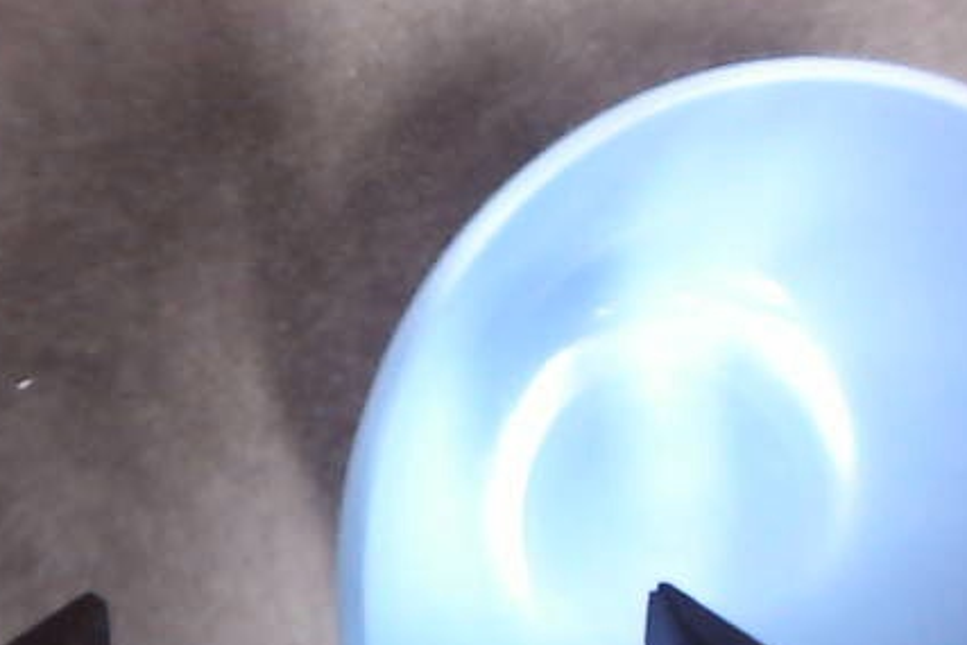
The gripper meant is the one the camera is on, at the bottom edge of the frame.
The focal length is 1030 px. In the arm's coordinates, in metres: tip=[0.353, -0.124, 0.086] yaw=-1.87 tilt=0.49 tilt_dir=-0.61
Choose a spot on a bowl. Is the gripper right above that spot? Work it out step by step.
Bowl: pixel (728, 485)
Going straight down, the gripper lands at: (379, 611)
Error right in the picture ≈ 0.071 m
Error up in the picture ≈ 0.015 m
Picture right, in the arm's axes = (cos(yaw), sin(yaw)) = (cos(-1.87), sin(-1.87)) = (-0.295, -0.956)
Picture up, in the arm's axes = (-sin(yaw), cos(yaw)) = (0.956, -0.295)
Move = error right * picture right + error up * picture up = 0.071 * (-0.295, -0.956) + 0.015 * (0.956, -0.295) = (-0.007, -0.072) m
Goal = tip + move = (0.353, -0.124) + (-0.007, -0.072) = (0.346, -0.196) m
Length of the move = sqrt((-0.007)^2 + (-0.072)^2) = 0.072 m
Lined up (within 0.02 m)? 0.072 >= 0.02, so no
